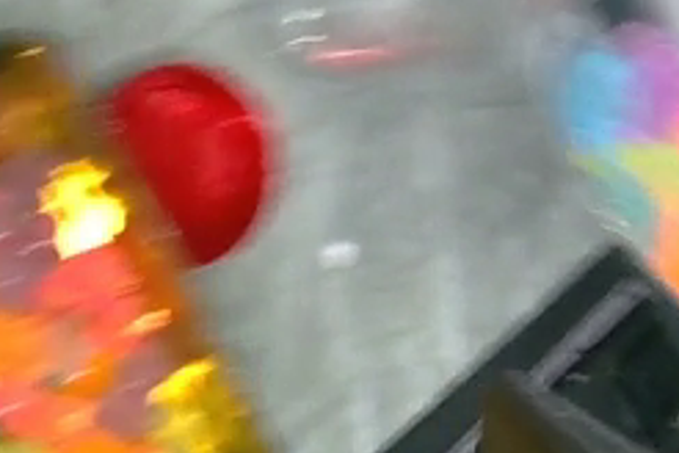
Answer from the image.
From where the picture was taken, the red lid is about 34 cm away.
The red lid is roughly 4 cm across.
